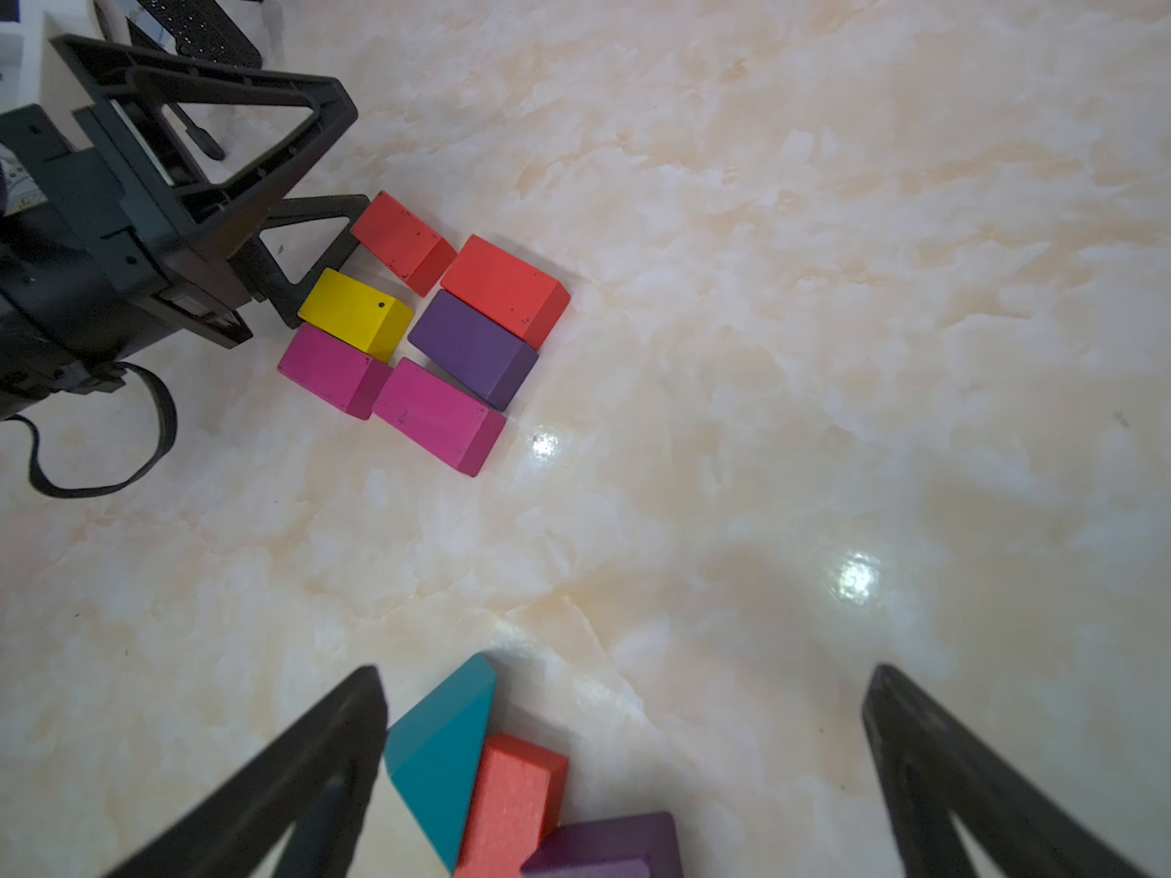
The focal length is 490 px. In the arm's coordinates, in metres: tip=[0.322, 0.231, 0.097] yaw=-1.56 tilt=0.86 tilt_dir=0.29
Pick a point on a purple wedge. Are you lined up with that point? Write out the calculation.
Purple wedge: pixel (607, 846)
Where the gripper would land if lowered straight down: (700, 664)
Offset right in the picture: about -0.026 m
Offset up in the picture: about -0.046 m
Picture right, in the arm's axes = (cos(yaw), sin(yaw)) = (cos(-1.56), sin(-1.56)) = (0.011, -1.000)
Picture up, in the arm's axes = (-sin(yaw), cos(yaw)) = (1.000, 0.011)
Move = offset right * picture right + offset up * picture up = -0.026 * (0.011, -1.000) + (-0.046) * (1.000, 0.011) = (-0.046, 0.025) m
Target = tip + move = (0.322, 0.231) + (-0.046, 0.025) = (0.276, 0.256) m
Distance to move = sqrt((-0.046)^2 + 0.025^2) = 0.052 m
Lined up (within 0.02 m)? 0.052 >= 0.02, so no
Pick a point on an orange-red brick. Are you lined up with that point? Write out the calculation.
Orange-red brick: pixel (510, 797)
Where the gripper would land if lowered straight down: (700, 664)
Offset right in the picture: about -0.063 m
Offset up in the picture: about -0.039 m
Picture right, in the arm's axes = (cos(yaw), sin(yaw)) = (cos(-1.56), sin(-1.56)) = (0.011, -1.000)
Picture up, in the arm's axes = (-sin(yaw), cos(yaw)) = (1.000, 0.011)
Move = offset right * picture right + offset up * picture up = -0.063 * (0.011, -1.000) + (-0.039) * (1.000, 0.011) = (-0.040, 0.063) m
Target = tip + move = (0.322, 0.231) + (-0.040, 0.063) = (0.282, 0.294) m
Distance to move = sqrt((-0.040)^2 + 0.063^2) = 0.075 m
Lined up (within 0.02 m)? 0.075 >= 0.02, so no
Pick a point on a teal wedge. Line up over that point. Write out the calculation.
Teal wedge: pixel (440, 741)
Where the gripper would land if lowered straight down: (700, 664)
Offset right in the picture: about -0.082 m
Offset up in the picture: about -0.022 m
Picture right, in the arm's axes = (cos(yaw), sin(yaw)) = (cos(-1.56), sin(-1.56)) = (0.011, -1.000)
Picture up, in the arm's axes = (-sin(yaw), cos(yaw)) = (1.000, 0.011)
Move = offset right * picture right + offset up * picture up = -0.082 * (0.011, -1.000) + (-0.022) * (1.000, 0.011) = (-0.023, 0.082) m
Target = tip + move = (0.322, 0.231) + (-0.023, 0.082) = (0.299, 0.313) m
Distance to move = sqrt((-0.023)^2 + 0.082^2) = 0.085 m
Already lined up (within 0.02 m)? 0.085 >= 0.02, so no
